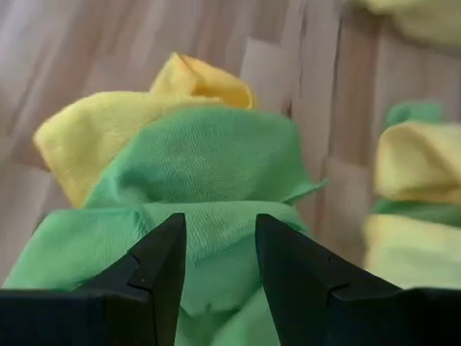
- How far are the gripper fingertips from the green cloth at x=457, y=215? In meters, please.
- Approximately 0.208 metres
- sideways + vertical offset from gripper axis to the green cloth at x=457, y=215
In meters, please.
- Right by 0.176 metres, down by 0.046 metres
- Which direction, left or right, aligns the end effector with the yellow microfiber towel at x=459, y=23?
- Right
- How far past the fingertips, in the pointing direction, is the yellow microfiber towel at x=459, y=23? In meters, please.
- Approximately 0.222 metres
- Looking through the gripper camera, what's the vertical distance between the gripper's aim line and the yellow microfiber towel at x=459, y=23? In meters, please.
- Up by 0.090 metres
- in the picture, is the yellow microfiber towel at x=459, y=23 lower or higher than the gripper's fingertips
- Higher
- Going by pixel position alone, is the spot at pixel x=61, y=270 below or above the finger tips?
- Below
